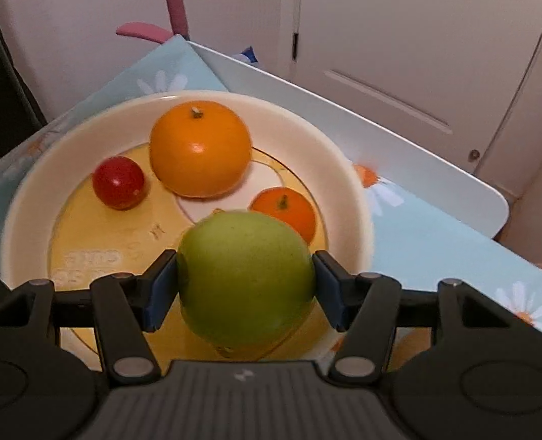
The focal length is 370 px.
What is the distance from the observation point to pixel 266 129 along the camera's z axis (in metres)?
0.238

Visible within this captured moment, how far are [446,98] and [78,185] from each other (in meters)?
1.115

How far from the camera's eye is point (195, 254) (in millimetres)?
122

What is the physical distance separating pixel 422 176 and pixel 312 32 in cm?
111.5

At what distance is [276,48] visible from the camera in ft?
4.185

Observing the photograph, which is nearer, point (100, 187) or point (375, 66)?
point (100, 187)

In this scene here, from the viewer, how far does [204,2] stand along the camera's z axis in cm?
85.7

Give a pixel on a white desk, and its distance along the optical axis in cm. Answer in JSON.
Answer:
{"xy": [415, 172], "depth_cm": 22.8}

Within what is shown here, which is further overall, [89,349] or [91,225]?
[91,225]

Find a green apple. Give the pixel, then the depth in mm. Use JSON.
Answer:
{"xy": [245, 278], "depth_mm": 116}

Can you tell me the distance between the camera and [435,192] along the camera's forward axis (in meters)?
0.228

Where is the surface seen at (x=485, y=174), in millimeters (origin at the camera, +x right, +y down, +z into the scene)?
(734, -133, 1136)

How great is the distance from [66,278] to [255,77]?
18.4cm

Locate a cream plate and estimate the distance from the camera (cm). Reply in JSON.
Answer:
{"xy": [344, 182], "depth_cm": 20.7}

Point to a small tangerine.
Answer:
(284, 212)

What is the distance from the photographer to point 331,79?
4.155 ft

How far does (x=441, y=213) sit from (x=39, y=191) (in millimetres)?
254

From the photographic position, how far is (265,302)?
0.117 metres

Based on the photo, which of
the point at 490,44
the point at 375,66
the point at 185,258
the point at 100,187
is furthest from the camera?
the point at 375,66

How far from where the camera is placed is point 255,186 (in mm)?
234

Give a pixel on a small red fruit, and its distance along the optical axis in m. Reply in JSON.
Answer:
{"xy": [119, 183], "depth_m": 0.202}

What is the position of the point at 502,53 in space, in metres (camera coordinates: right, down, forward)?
(0.651, -0.427, 0.821)
